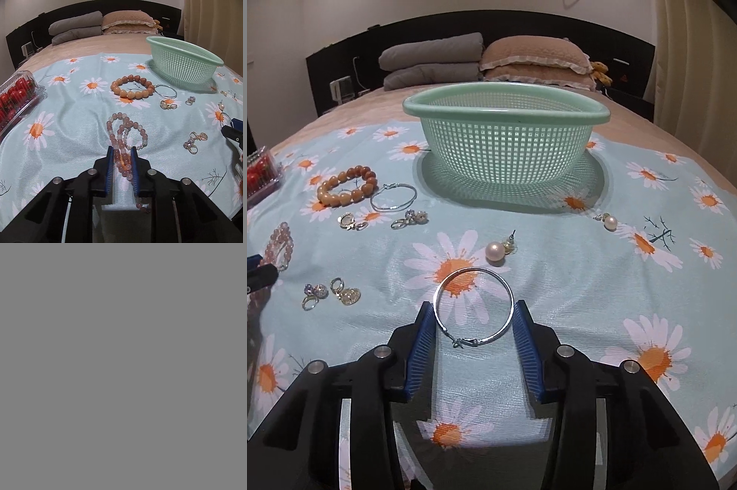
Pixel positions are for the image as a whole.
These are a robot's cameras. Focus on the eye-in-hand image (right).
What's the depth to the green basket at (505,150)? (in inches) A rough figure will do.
6 in
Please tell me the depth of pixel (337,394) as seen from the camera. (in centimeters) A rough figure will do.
5 cm
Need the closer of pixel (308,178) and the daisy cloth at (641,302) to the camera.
the daisy cloth at (641,302)
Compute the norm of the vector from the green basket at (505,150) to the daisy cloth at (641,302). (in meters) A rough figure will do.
0.14 m
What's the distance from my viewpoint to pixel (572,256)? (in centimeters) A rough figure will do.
15 cm
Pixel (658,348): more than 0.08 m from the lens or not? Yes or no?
yes
